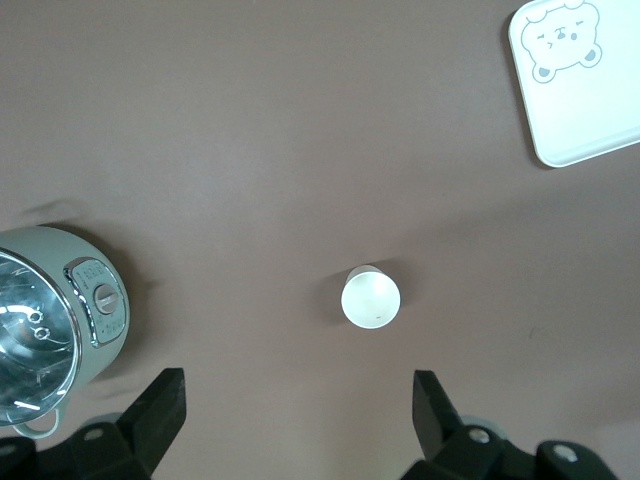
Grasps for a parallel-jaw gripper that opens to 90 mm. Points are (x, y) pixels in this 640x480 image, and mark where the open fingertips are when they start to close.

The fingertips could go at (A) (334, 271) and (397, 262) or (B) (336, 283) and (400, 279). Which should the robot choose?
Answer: B

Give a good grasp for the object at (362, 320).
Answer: [[337, 301], [400, 285]]

